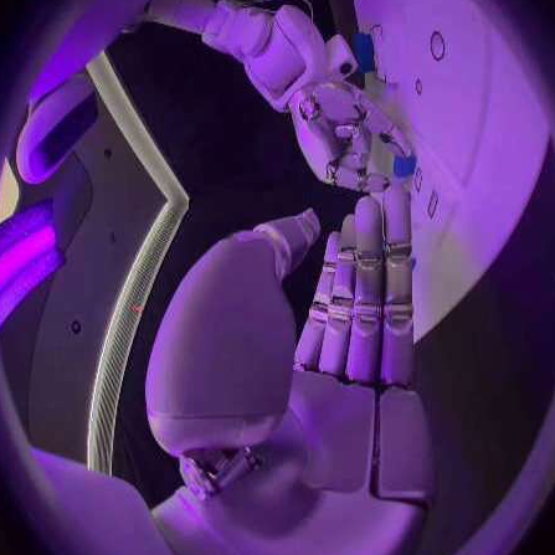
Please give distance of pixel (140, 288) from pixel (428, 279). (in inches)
Approximately 64.0 inches
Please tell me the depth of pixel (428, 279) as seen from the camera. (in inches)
Approximately 6.1 inches
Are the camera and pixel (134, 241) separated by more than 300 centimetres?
No
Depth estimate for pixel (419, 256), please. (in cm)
Approximately 17.6 centimetres
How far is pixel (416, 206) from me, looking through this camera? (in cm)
Approximately 16.0 centimetres
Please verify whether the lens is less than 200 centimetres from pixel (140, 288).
Yes
